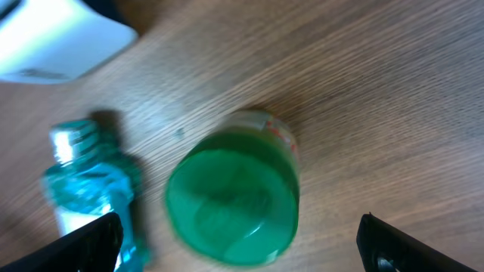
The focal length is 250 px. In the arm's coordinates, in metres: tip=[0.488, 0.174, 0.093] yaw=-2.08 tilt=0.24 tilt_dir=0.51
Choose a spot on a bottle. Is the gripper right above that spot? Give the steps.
Bottle: pixel (86, 183)
Spot straight below the gripper: (247, 199)
Gap right in the picture ≈ -0.143 m
Gap up in the picture ≈ -0.036 m, ignoring height (the point only appears above the landing spot because of the viewpoint)
Picture right, in the arm's axes = (cos(yaw), sin(yaw)) = (cos(-2.08), sin(-2.08)) = (-0.487, -0.873)
Picture up, in the arm's axes = (-sin(yaw), cos(yaw)) = (0.873, -0.487)
Move = gap right × picture right + gap up × picture up = -0.143 × (-0.487, -0.873) + (-0.036) × (0.873, -0.487) = (0.038, 0.142) m
New position = tip + move = (0.488, 0.174) + (0.038, 0.142) = (0.526, 0.316) m
Length of the move = √(0.038² + 0.142²) = 0.147 m
Lined up (within 0.02 m)? 0.147 ≥ 0.02, so no
